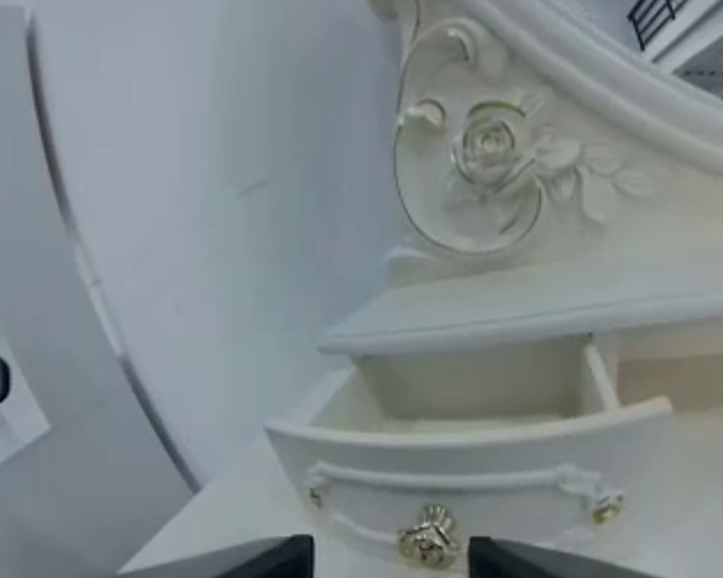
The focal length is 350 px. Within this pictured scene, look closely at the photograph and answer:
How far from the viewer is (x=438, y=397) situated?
0.672 ft

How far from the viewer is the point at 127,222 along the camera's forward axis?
0.666 metres

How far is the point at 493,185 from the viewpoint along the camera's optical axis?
256 millimetres

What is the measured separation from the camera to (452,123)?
0.885 feet

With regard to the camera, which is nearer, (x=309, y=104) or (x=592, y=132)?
(x=592, y=132)

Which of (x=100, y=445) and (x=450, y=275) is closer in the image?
(x=450, y=275)

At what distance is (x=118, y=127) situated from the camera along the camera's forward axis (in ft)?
1.963

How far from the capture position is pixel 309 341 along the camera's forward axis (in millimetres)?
491

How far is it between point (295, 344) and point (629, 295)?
0.437 metres

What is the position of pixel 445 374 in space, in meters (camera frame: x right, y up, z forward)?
(0.050, -0.050, 0.197)

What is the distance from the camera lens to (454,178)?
277 mm

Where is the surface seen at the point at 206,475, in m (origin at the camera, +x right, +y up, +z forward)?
(-0.452, -0.506, 0.848)

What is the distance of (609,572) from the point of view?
0.047 m

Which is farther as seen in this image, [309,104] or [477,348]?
[309,104]

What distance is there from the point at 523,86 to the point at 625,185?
0.344ft

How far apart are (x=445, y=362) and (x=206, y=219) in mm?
487

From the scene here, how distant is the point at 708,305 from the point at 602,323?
5.6 centimetres
